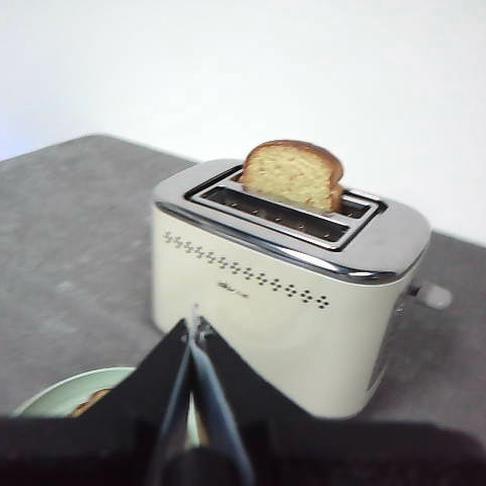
How wide should I open the fingers to get around the bread @ [290, 171]?
[A] 27 millimetres
[B] 59 millimetres
[B]
Depth-wise, the toaster or the bread @ [290, 171]: which comes first?
[A] the bread
[B] the toaster
[B]
How long is the bread @ [290, 171] from one end to the other?
[A] 390 millimetres
[B] 95 millimetres
[C] 192 millimetres
[B]
